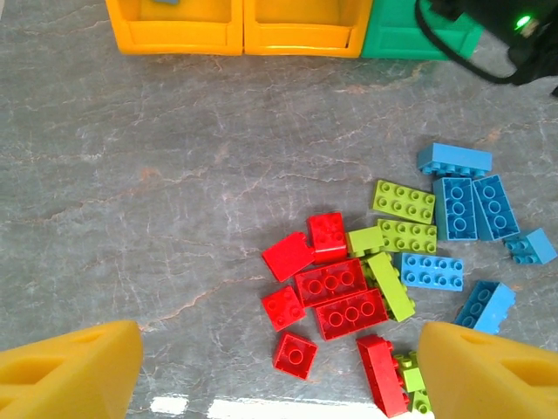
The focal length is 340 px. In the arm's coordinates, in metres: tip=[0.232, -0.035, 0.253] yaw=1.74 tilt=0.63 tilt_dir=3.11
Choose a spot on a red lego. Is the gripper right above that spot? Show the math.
Red lego: at (295, 353)
Going straight down, the gripper lands at: (245, 288)
Offset right in the image ≈ 0.045 m
Offset up in the image ≈ -0.058 m
Image right, in the arm's axes = (cos(yaw), sin(yaw)) = (cos(1.74), sin(1.74)) = (-0.168, 0.986)
Image up, in the arm's axes = (-sin(yaw), cos(yaw)) = (-0.986, -0.168)
Move = offset right × image right + offset up × image up = 0.045 × (-0.168, 0.986) + (-0.058) × (-0.986, -0.168) = (0.050, 0.054) m
New position = tip + move = (0.232, -0.035) + (0.050, 0.054) = (0.282, 0.019) m
Distance to move = √(0.050² + 0.054²) = 0.074 m
Lined up (within 0.02 m)? 0.074 ≥ 0.02, so no
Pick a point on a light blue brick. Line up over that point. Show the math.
Light blue brick: at (454, 209)
Going straight down, the gripper lands at: (245, 288)
Offset right in the image ≈ 0.215 m
Offset up in the image ≈ 0.077 m
Image right, in the arm's axes = (cos(yaw), sin(yaw)) = (cos(1.74), sin(1.74)) = (-0.168, 0.986)
Image up, in the arm's axes = (-sin(yaw), cos(yaw)) = (-0.986, -0.168)
Move = offset right × image right + offset up × image up = 0.215 × (-0.168, 0.986) + 0.077 × (-0.986, -0.168) = (-0.112, 0.199) m
New position = tip + move = (0.232, -0.035) + (-0.112, 0.199) = (0.120, 0.164) m
Distance to move = √((-0.112)² + 0.199²) = 0.228 m
Lined up before the move (within 0.02 m)? 0.228 ≥ 0.02, so no
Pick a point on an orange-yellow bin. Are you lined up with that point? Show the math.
Orange-yellow bin: at (148, 26)
Going straight down, the gripper lands at: (245, 288)
Offset right in the image ≈ -0.093 m
Offset up in the image ≈ 0.244 m
Image right, in the arm's axes = (cos(yaw), sin(yaw)) = (cos(1.74), sin(1.74)) = (-0.168, 0.986)
Image up, in the arm's axes = (-sin(yaw), cos(yaw)) = (-0.986, -0.168)
Move = offset right × image right + offset up × image up = -0.093 × (-0.168, 0.986) + 0.244 × (-0.986, -0.168) = (-0.225, -0.133) m
New position = tip + move = (0.232, -0.035) + (-0.225, -0.133) = (0.007, -0.168) m
Distance to move = √((-0.225)² + (-0.133)²) = 0.261 m
Lined up (within 0.02 m)? 0.261 ≥ 0.02, so no
